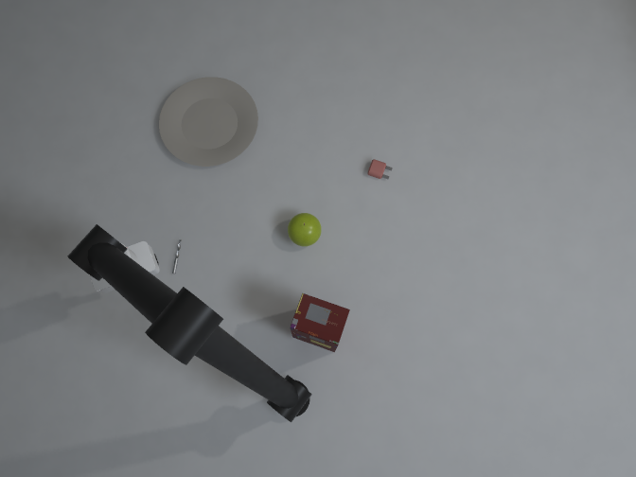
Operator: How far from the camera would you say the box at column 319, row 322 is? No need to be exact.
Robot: ~0.97 m
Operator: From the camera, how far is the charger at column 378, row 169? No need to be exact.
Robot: ~1.21 m
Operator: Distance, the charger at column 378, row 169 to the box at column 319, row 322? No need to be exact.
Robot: ~0.40 m
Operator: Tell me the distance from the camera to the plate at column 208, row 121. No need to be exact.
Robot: ~1.25 m
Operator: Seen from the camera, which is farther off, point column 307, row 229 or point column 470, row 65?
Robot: point column 470, row 65
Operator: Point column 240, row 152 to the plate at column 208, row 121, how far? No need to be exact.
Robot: ~0.12 m
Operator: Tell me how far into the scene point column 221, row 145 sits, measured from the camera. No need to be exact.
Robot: ~1.24 m
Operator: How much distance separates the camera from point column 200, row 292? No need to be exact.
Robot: ~1.15 m
